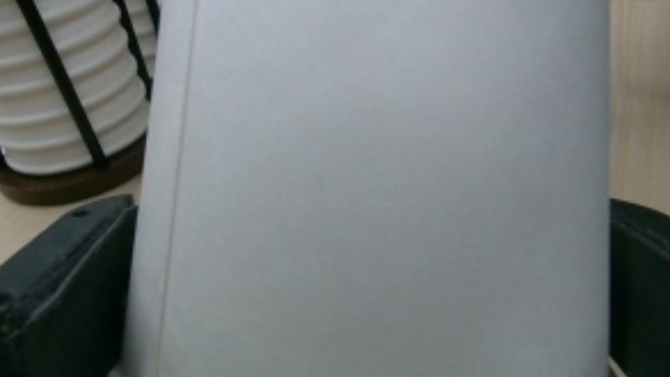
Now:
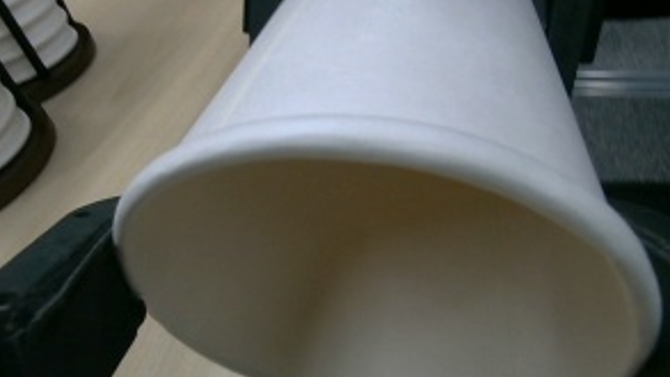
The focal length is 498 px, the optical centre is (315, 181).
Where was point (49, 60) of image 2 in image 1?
hidden
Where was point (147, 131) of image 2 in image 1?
hidden
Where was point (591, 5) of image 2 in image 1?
moved
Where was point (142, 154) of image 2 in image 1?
hidden
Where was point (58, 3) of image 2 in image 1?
hidden
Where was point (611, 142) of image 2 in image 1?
out of view
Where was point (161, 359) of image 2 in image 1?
hidden
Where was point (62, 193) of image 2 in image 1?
hidden
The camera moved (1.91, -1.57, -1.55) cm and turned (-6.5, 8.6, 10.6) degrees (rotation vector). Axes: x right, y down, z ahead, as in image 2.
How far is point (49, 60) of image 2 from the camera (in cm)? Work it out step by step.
In image 1: hidden, so can't triangulate
Depth by eye ≈ 32.8 cm
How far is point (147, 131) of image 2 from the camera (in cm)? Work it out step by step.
In image 1: hidden, so can't triangulate
Depth by eye ≈ 28.8 cm
